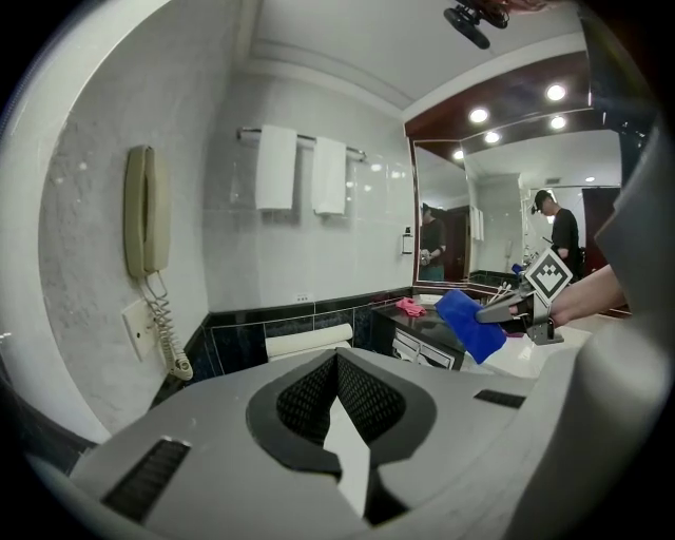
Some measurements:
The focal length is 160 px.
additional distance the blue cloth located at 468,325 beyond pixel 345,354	15.9 centimetres.
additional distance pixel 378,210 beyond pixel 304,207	17.6 centimetres.
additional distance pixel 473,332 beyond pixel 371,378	17.5 centimetres.
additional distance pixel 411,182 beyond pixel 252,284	33.9 centimetres.
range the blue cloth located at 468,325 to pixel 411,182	100.9 centimetres.
